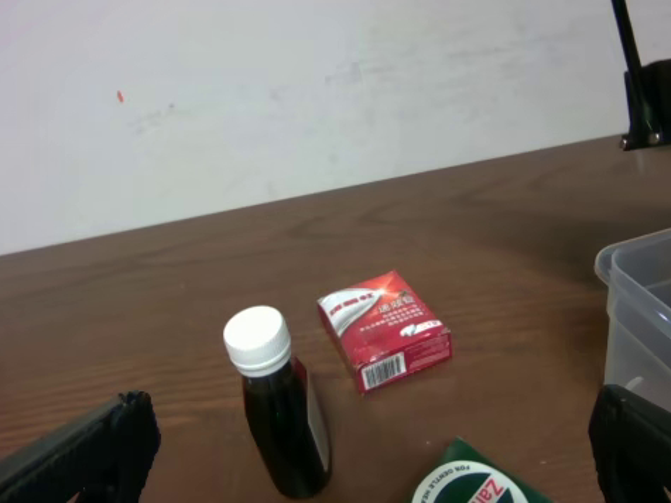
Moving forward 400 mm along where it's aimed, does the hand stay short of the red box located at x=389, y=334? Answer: no
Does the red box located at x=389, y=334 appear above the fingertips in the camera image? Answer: yes
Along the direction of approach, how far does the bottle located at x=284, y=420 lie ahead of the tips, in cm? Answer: 9.9 cm
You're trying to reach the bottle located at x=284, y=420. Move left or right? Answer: left
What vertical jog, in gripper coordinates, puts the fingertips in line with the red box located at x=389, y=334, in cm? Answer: down by 11.9 cm
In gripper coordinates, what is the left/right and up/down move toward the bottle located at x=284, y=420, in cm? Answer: left by 3.9 cm / down by 10.7 cm
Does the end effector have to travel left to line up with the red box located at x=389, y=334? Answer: no
